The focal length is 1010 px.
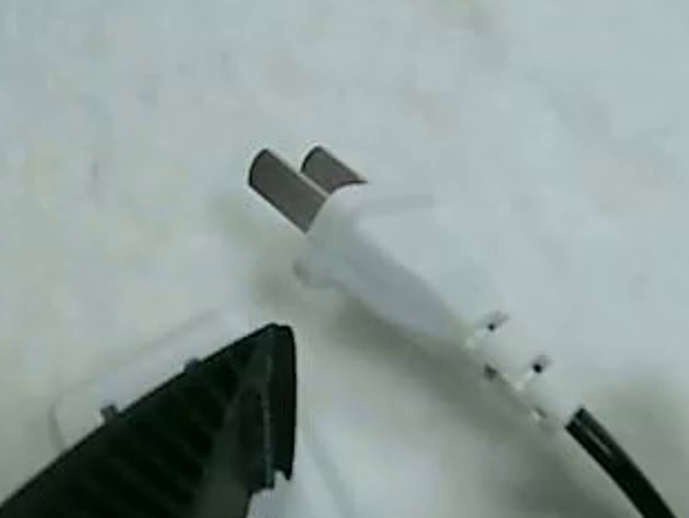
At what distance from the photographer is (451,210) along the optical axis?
14.9 centimetres

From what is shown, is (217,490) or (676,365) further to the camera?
(676,365)

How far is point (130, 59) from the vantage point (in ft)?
0.546

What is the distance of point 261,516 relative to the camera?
131 mm

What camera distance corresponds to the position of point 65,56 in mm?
169

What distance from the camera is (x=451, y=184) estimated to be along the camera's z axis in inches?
5.91

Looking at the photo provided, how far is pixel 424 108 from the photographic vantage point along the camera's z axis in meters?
0.154

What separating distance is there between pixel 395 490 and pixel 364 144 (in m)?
0.051

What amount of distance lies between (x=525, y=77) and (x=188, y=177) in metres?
0.054

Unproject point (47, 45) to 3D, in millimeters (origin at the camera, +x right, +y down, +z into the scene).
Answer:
(-50, -36, 170)

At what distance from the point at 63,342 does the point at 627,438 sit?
82 millimetres

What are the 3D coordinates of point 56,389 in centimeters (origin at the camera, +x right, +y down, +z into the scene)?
(-4.3, 1.9, 15.1)

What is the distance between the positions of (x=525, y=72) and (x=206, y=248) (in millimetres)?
55

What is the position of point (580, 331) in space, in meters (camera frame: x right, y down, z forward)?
(0.032, 0.010, 0.140)

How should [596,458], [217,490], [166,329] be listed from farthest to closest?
[166,329]
[596,458]
[217,490]

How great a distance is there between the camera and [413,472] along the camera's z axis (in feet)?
0.453

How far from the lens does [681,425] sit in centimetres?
13.4

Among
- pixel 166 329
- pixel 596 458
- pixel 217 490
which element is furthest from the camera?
pixel 166 329

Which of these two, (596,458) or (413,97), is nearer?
(596,458)

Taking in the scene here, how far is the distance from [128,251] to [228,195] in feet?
0.058

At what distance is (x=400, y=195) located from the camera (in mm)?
133

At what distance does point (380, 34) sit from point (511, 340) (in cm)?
5.9

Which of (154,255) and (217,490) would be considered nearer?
(217,490)
